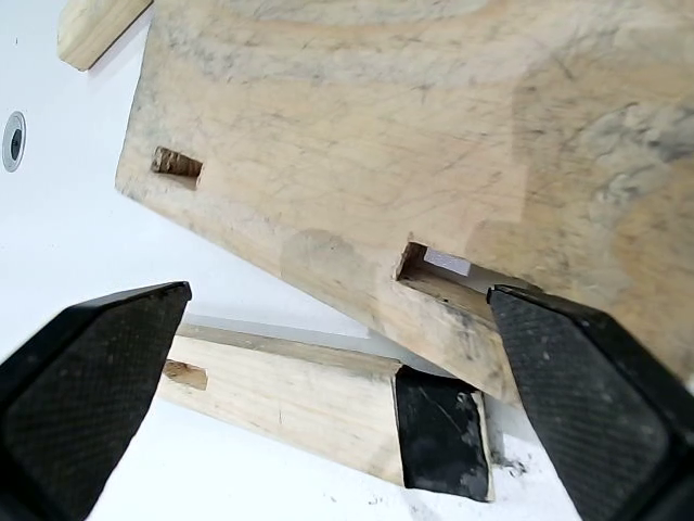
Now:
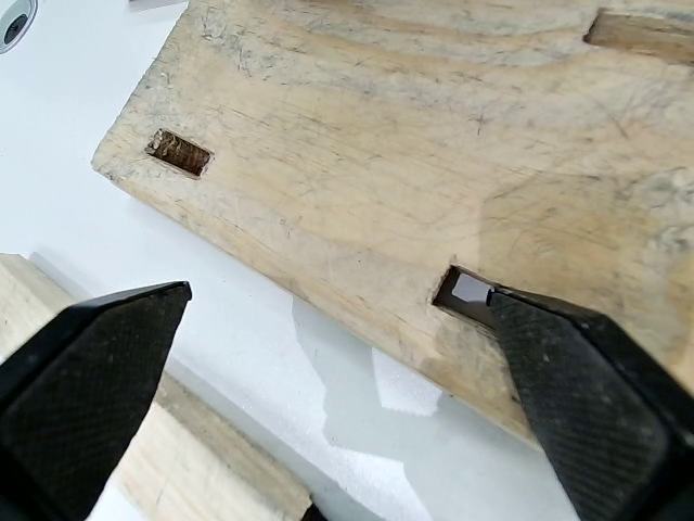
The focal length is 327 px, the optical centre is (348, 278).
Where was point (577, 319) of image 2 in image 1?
on the gripper
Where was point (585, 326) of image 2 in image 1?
on the gripper
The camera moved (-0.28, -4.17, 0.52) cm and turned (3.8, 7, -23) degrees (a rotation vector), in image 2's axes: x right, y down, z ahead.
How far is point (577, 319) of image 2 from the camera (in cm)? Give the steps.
Match in image 1: it moves with the camera, so can't triangulate
Depth by eye ≈ 6.4 cm
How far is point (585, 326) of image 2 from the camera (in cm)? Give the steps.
Match in image 1: it moves with the camera, so can't triangulate
Depth by eye ≈ 6.2 cm
